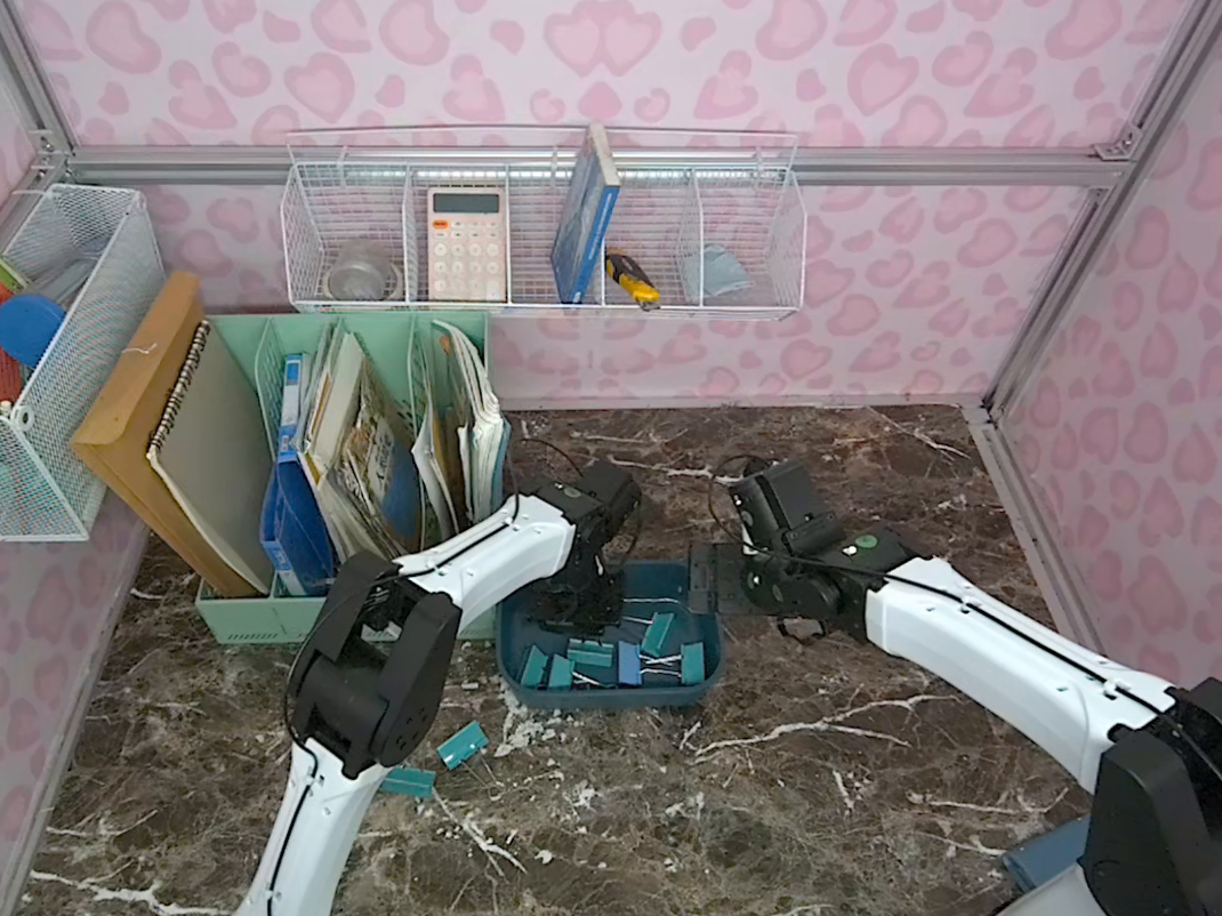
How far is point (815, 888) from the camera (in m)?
0.824
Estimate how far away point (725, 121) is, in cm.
95.3
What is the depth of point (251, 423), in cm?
93.3
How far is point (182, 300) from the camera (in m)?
0.862
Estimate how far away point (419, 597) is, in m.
0.602
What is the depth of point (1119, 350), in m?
1.027
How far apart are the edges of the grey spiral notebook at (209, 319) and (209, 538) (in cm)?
24.1
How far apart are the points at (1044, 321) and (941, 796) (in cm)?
63.9
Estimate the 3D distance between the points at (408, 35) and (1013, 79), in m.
0.649
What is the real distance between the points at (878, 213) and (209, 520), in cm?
85.5
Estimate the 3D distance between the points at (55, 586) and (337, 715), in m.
0.574
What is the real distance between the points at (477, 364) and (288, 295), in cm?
21.5
